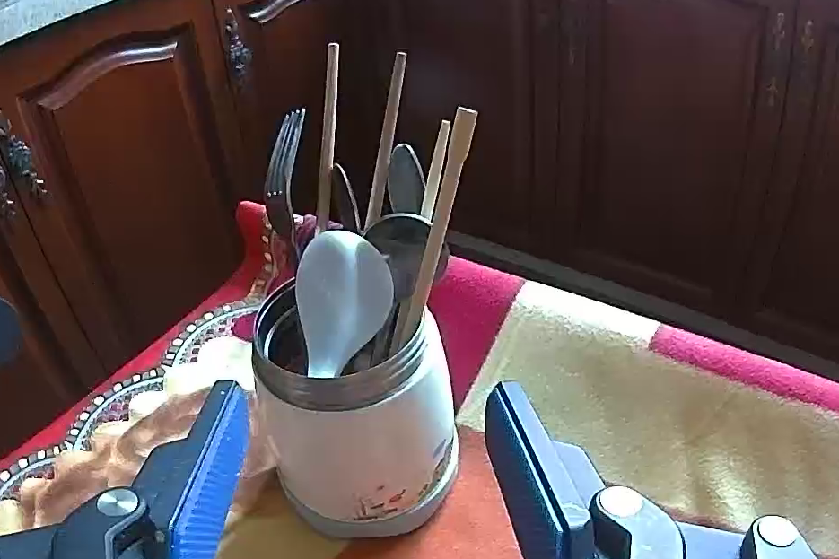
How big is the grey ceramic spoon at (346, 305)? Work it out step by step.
Actual size ≈ 5.9 cm
Edge pixels: (337, 229), (352, 357)
Size in the image = √((352 − 337)² + (357 − 229)²) = 129 px
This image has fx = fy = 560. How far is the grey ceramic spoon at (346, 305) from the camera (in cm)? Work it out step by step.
Distance = focal length × actual size ÷ size in the image = 560 × 5.9 ÷ 129 = 25.6 cm
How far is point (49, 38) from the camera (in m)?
0.621
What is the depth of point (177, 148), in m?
0.851
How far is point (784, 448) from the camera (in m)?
0.238
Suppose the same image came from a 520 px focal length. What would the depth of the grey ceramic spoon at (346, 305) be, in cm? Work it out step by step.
Distance = focal length × actual size ÷ size in the image = 520 × 5.9 ÷ 129 = 23.8 cm
